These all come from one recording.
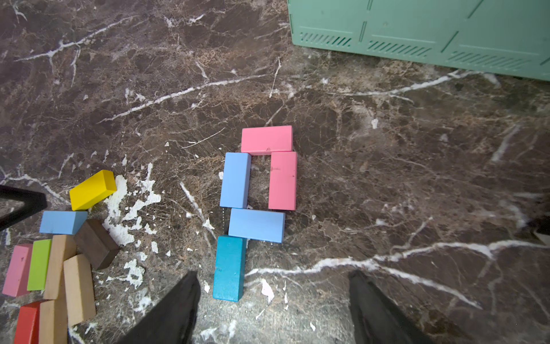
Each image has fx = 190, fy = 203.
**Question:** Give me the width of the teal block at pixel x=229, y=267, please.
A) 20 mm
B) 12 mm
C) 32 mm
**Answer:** C) 32 mm

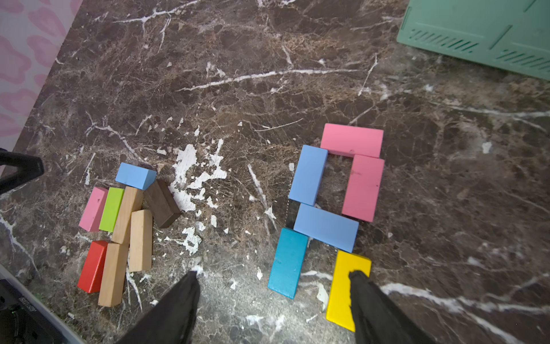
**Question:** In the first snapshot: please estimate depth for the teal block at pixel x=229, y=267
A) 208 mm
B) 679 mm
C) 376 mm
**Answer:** A) 208 mm

